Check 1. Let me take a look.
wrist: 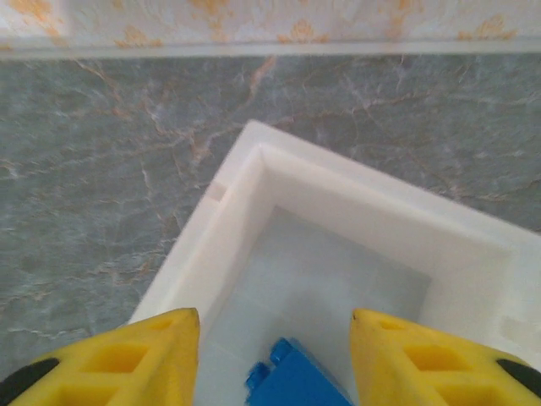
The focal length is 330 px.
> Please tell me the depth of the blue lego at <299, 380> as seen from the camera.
It's 14.5 centimeters away.
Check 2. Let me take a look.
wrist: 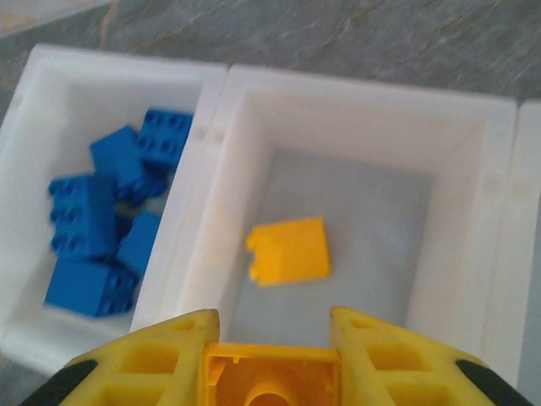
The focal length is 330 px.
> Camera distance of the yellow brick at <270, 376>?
8.0 centimeters from the camera.
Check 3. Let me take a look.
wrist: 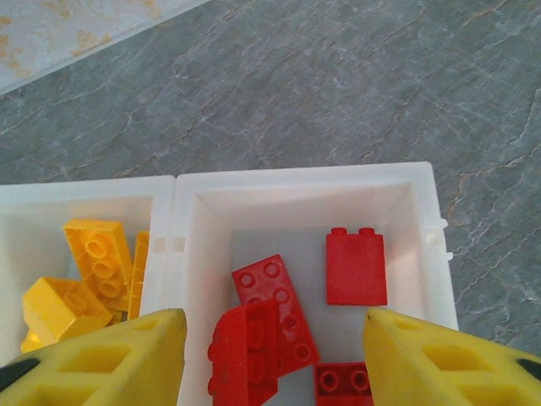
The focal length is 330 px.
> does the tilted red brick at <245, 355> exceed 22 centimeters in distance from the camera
Nope
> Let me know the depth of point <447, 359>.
Roughly 7.2 centimeters from the viewpoint.
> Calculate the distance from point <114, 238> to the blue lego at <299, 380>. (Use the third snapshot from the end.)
It's about 14.4 centimeters.
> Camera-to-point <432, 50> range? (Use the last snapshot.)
Somewhere near 26.0 centimeters.
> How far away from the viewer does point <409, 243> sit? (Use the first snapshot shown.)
Roughly 15.0 centimeters from the viewpoint.
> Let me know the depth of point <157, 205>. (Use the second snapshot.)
Approximately 23.1 centimeters.
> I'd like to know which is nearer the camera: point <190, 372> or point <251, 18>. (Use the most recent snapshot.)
That would be point <190, 372>.
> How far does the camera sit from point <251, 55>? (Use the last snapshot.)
It's about 28.1 centimeters away.
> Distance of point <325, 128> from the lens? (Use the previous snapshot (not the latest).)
That's 17.2 centimeters.
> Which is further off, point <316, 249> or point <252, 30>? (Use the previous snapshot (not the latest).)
Point <252, 30> is farther.
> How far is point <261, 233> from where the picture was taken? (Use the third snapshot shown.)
Depth: 22.4 centimeters.
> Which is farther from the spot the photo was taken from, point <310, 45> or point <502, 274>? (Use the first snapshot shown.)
That would be point <310, 45>.
